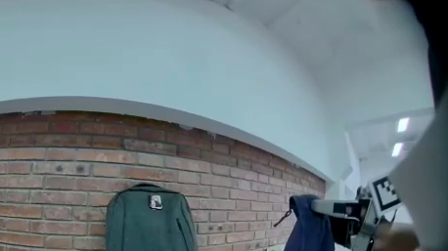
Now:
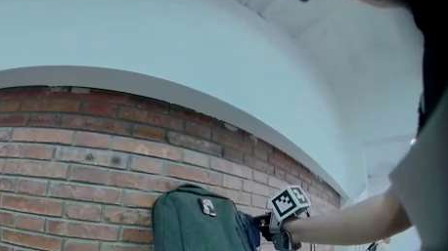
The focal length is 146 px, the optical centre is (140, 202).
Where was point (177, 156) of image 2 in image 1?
[132, 160]
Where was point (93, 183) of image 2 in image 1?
[63, 189]
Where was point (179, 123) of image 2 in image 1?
[133, 130]
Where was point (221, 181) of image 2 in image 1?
[177, 177]
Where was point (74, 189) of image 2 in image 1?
[49, 196]
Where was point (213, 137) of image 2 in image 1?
[167, 138]
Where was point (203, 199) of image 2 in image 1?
[153, 195]
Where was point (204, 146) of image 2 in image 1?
[158, 148]
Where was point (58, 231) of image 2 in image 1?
[40, 230]
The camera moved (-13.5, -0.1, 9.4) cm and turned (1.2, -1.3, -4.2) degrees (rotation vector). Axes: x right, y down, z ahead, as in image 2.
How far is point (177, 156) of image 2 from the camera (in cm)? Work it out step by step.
In image 1: (132, 160)
Lens distortion: small
Without the rotation = (132, 160) rotated by (-1.2, 1.3, 4.2) degrees = (138, 163)
Parallax in x = 138 - 177 = -39 px
Pixels from centre = 138 - 140 = -2 px
Depth = (focal length × move right - pixels from centre × move ahead) / parallax = (146 × (-13.5) - (-2) × 9.4) / (-39) = (-1971 - (-18.8)) / (-39) = -1952.2 / (-39) = 50.1 cm
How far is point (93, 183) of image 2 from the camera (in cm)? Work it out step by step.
In image 1: (63, 189)
Lens distortion: too large to triangulate
Depth ≈ 44.6 cm
